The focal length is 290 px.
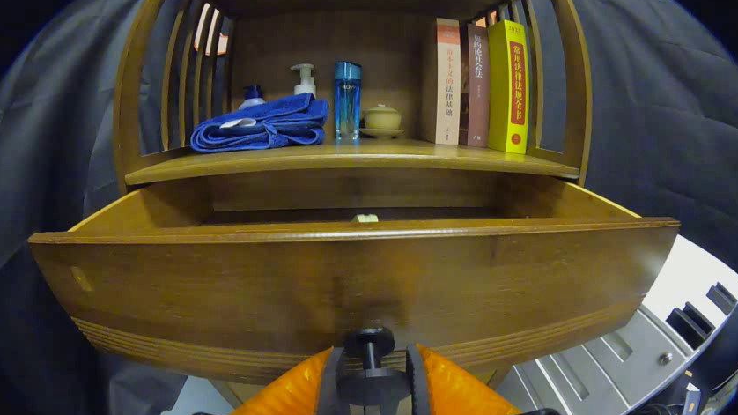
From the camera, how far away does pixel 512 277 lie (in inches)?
5.56

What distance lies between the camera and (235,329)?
0.444 ft

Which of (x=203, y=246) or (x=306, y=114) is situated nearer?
(x=203, y=246)

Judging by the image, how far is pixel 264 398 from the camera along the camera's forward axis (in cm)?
8.2

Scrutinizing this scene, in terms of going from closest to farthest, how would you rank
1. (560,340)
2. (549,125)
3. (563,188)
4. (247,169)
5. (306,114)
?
(560,340) → (247,169) → (563,188) → (306,114) → (549,125)

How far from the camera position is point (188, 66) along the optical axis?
1.119ft

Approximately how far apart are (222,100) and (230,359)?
1.863ft

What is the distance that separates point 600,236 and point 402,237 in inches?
5.25

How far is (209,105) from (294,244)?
1.591 feet

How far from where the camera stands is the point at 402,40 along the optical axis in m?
0.54

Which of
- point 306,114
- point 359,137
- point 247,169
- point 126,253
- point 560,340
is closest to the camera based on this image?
point 126,253

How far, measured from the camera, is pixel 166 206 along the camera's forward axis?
0.30m

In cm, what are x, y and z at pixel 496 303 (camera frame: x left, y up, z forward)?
(-7.4, -6.1, 14.6)

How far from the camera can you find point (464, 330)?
0.491 ft

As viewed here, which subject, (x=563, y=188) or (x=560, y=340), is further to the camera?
(x=563, y=188)

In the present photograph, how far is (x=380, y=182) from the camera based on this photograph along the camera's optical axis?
45.4cm

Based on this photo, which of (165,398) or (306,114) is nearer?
(306,114)

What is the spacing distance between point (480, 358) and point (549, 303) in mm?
62

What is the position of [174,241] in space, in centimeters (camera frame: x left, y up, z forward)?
(9.6, -1.6, 11.8)

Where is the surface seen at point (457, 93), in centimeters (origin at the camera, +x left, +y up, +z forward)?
(-14.4, 21.9, 42.9)

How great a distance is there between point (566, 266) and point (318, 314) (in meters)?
0.15

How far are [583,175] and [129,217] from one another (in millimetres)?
527

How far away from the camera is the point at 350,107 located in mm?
534
